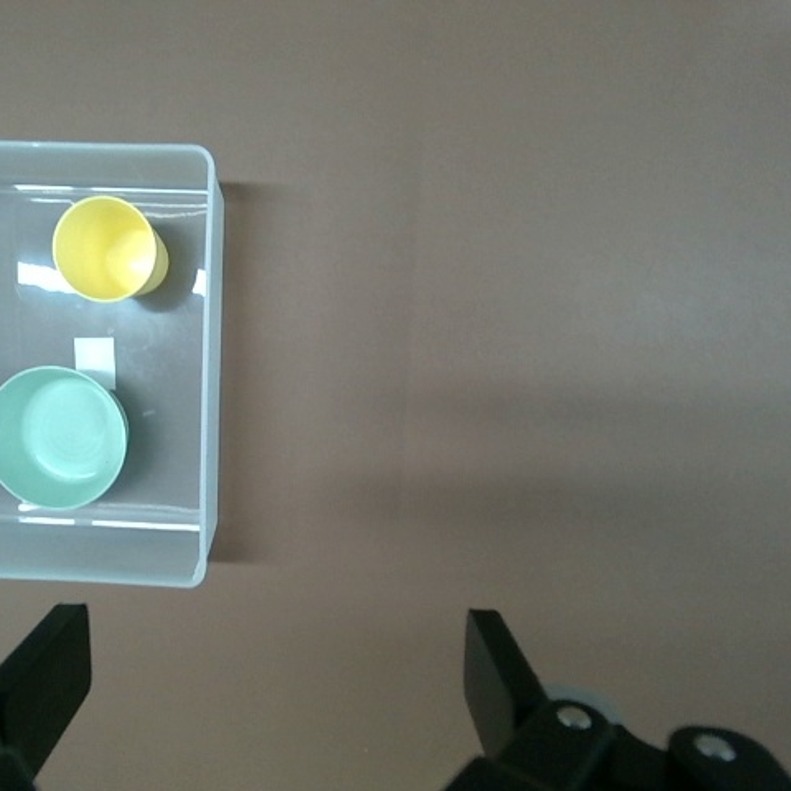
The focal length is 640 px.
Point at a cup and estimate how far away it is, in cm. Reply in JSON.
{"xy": [107, 251], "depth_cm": 54.4}
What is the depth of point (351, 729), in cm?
59.4
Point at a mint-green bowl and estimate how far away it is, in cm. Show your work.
Location: (53, 427)
Endpoints: (37, 504), (71, 370)
Size in pixels = √((71 − 37)² + (504 − 370)²) = 138 px
Actual size ≈ 11.7 cm
Distance = focal length × actual size / size in pixels = 640 × 11.7 / 138 = 54.3 cm
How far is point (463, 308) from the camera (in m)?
0.550
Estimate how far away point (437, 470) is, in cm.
56.6
